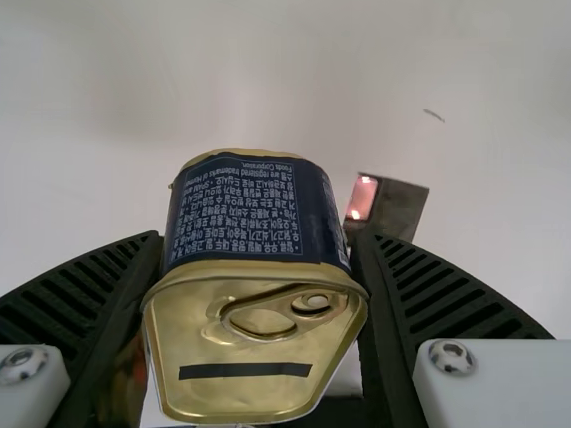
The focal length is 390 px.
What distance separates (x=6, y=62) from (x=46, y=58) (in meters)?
0.019

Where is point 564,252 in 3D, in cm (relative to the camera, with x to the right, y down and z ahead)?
(29.7, 4.1, 41.0)

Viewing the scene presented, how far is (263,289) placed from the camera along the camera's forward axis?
93 millimetres

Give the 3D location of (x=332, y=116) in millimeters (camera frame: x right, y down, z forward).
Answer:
(33, -69, 274)

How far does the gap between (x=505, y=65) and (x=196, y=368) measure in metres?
0.331

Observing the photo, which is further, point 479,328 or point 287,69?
point 287,69

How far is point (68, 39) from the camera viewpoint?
20.8 centimetres

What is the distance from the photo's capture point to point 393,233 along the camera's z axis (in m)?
0.324

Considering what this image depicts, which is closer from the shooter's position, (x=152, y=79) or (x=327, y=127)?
(x=152, y=79)

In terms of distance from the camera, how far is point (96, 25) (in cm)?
21.0

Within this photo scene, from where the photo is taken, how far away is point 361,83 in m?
0.273

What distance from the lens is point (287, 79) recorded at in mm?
255

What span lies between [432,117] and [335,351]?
244 millimetres

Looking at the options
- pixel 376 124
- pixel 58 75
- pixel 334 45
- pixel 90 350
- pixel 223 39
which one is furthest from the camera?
pixel 376 124

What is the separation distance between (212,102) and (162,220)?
3.25 inches

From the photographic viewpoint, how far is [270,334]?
104 mm

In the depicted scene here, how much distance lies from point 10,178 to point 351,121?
21.7 cm

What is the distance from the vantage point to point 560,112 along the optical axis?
348 millimetres

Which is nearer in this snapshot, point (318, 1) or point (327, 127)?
point (318, 1)

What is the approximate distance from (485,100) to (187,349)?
31.2 cm

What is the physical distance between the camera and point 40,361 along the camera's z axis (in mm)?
64

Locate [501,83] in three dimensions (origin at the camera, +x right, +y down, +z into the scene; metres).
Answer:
(0.178, -0.107, 0.315)

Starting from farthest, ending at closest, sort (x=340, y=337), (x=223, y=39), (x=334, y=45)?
(x=334, y=45)
(x=223, y=39)
(x=340, y=337)
